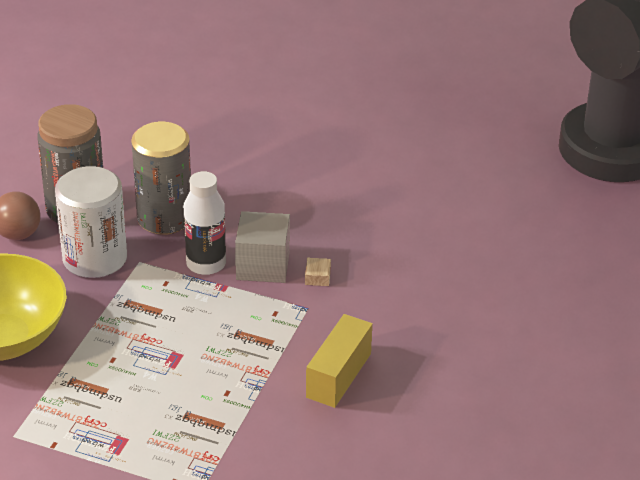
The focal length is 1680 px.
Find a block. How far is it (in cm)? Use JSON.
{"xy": [338, 360], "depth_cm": 175.7}
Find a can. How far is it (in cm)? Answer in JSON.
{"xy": [161, 176], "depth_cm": 191.9}
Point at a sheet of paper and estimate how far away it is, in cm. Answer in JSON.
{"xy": [164, 376], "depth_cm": 179.8}
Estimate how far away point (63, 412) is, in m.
1.755
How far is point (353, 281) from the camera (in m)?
1.921
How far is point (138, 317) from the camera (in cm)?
186.9
